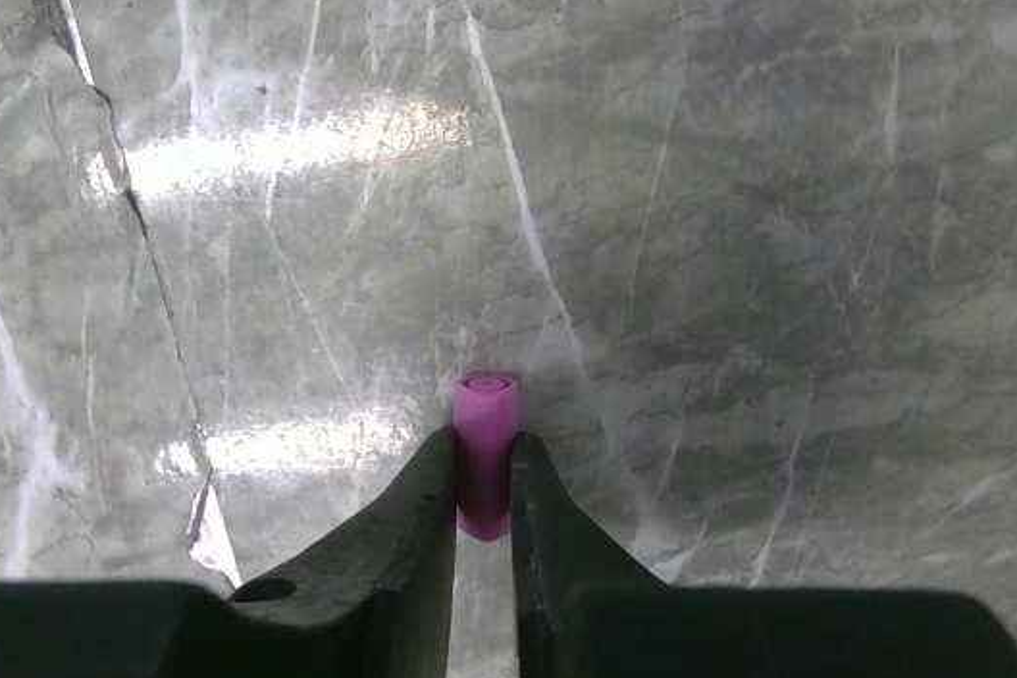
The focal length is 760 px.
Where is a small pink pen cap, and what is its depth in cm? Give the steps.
Pixel: (486, 407)
Endpoints: (486, 372), (486, 540)
Apparent span = 540 − 372 = 168 px
True span ≈ 3.3 cm
Distance = focal length × true span / apparent span = 760 × 3.3 / 168 = 14.9 cm
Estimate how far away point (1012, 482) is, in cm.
14.7
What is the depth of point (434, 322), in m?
0.14
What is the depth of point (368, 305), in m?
0.14
